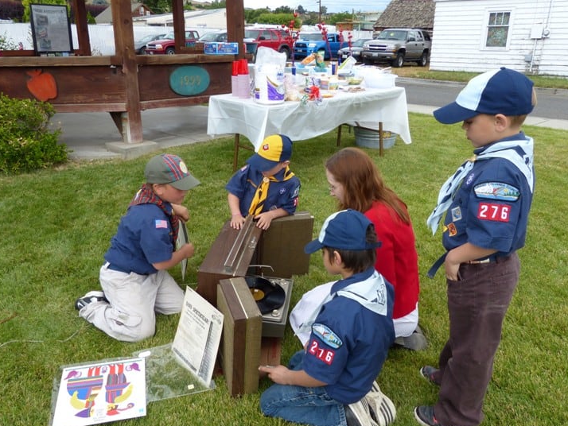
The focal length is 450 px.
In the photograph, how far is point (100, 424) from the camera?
83.1 inches

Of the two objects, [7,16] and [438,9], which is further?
[7,16]

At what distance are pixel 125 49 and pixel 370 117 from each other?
11.6 ft

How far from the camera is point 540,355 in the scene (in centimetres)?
263

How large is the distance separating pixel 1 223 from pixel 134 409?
283cm

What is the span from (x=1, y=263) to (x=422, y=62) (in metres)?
22.5

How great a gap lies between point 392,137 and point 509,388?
5111 millimetres

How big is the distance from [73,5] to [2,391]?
10.2m

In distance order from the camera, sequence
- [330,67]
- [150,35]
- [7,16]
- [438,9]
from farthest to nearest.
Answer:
[7,16] > [150,35] > [438,9] > [330,67]

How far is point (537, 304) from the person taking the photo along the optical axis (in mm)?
3129

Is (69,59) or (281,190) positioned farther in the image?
(69,59)

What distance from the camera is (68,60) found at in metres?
6.09

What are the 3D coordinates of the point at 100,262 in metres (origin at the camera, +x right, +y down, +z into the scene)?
(-1.44, 0.39, 3.55)

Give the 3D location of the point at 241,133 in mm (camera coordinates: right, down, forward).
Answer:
(-504, -948, 5365)

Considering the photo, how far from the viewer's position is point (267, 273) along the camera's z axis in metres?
3.35

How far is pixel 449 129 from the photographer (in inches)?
331

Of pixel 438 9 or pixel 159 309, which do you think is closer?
pixel 159 309

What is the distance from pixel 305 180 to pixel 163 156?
10.2 ft

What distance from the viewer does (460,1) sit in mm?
18418

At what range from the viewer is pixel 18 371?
2427 mm

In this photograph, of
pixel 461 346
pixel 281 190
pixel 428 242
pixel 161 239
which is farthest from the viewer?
pixel 428 242

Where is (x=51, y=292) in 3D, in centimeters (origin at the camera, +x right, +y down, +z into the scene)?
(-162, 55, 314)

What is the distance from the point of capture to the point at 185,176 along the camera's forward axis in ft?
8.54
